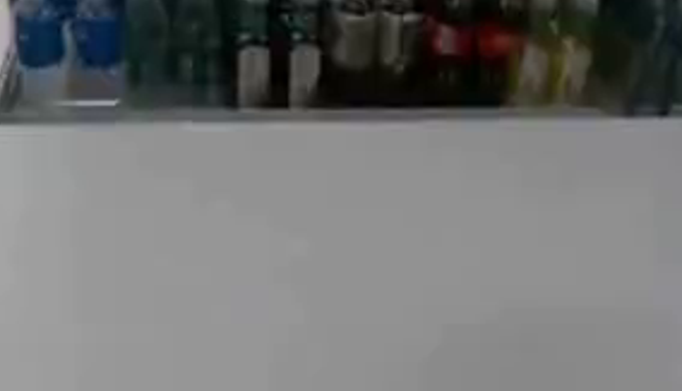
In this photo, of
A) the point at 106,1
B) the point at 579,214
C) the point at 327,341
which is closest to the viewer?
the point at 327,341

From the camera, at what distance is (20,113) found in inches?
44.47

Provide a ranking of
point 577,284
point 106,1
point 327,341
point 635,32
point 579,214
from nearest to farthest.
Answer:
point 327,341
point 577,284
point 579,214
point 106,1
point 635,32

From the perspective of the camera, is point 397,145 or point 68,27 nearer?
point 397,145

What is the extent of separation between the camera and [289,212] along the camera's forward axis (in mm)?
327

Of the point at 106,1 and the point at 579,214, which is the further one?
the point at 106,1

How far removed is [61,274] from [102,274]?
1.4 centimetres

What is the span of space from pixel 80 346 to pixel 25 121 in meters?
0.96

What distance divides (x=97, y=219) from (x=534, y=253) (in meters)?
0.17

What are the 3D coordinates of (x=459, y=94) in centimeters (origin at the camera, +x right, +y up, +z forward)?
(18.5, 15.5, 124.0)

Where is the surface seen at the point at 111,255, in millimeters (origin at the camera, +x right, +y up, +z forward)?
(-85, -23, 295)

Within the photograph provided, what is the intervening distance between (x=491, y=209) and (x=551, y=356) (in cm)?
8.6

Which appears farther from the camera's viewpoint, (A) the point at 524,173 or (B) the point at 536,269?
(A) the point at 524,173

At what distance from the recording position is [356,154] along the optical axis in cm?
36.8

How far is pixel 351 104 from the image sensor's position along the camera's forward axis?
47.87 inches

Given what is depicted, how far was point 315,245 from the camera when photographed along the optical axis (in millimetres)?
311

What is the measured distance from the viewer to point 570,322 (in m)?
0.29

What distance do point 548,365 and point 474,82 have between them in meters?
1.01

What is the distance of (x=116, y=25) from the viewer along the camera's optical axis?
109.1 centimetres

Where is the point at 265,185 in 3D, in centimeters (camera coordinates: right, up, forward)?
(-3.2, 0.4, 34.2)

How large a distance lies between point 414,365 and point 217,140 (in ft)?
0.51

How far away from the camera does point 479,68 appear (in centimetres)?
123.6

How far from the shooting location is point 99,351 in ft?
0.84
